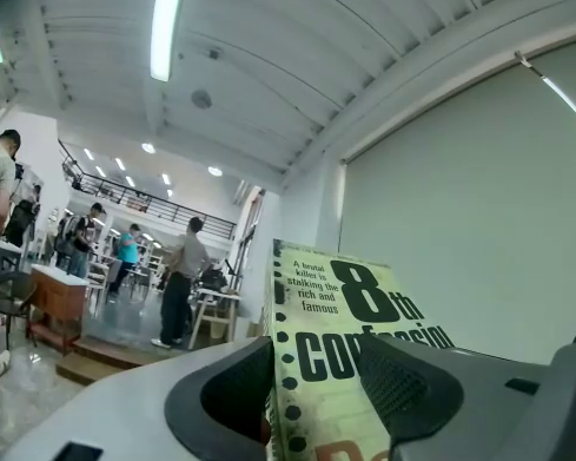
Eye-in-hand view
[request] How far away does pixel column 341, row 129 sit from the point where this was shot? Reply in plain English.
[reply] Close to 1.56 m.
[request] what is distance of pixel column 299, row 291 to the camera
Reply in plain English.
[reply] I'd say 0.12 m.
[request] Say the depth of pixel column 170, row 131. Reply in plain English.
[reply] Close to 2.08 m.
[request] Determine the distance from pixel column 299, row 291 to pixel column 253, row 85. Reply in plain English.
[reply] My estimate is 2.00 m.
